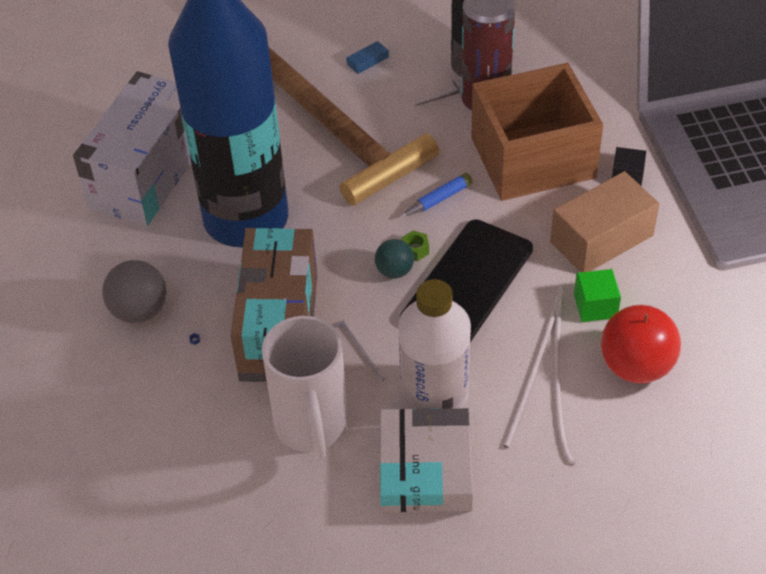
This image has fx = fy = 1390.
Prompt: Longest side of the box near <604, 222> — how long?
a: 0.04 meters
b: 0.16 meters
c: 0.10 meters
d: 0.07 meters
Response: c

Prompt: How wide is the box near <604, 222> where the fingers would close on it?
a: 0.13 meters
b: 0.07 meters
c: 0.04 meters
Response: b

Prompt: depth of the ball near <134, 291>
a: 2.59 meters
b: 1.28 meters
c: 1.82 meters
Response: b

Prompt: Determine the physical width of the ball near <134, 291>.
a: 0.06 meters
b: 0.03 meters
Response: a

